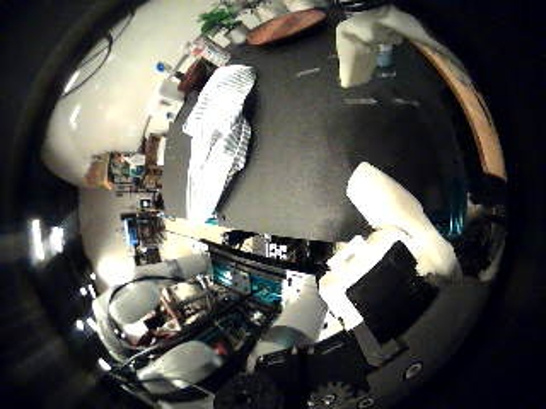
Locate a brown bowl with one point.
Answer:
(282, 24)

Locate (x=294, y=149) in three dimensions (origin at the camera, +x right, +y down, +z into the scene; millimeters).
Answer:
(38, -90, 208)

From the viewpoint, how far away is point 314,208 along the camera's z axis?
7.53 inches

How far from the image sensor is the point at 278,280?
310mm

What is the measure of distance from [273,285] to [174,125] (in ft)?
3.018

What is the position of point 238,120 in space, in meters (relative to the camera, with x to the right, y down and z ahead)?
(-0.067, -0.162, 0.224)

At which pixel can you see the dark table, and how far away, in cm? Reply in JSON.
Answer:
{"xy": [307, 137], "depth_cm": 19.4}

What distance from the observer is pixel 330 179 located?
0.585ft

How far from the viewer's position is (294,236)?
209mm

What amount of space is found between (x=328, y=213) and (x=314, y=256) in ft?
1.950

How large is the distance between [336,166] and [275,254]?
306 mm

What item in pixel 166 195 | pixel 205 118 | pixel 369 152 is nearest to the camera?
pixel 369 152

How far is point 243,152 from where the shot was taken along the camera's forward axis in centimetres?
23.7

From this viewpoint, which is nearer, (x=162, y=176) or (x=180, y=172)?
(x=180, y=172)

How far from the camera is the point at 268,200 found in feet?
0.772

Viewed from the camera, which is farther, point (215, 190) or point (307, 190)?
point (215, 190)

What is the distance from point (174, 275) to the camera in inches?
13.76

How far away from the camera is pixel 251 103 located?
0.852 ft

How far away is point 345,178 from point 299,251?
60.8 cm
